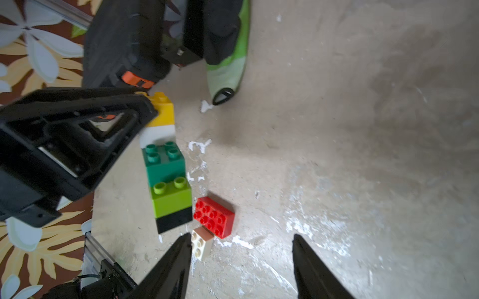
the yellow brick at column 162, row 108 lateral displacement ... 7 centimeters to the left
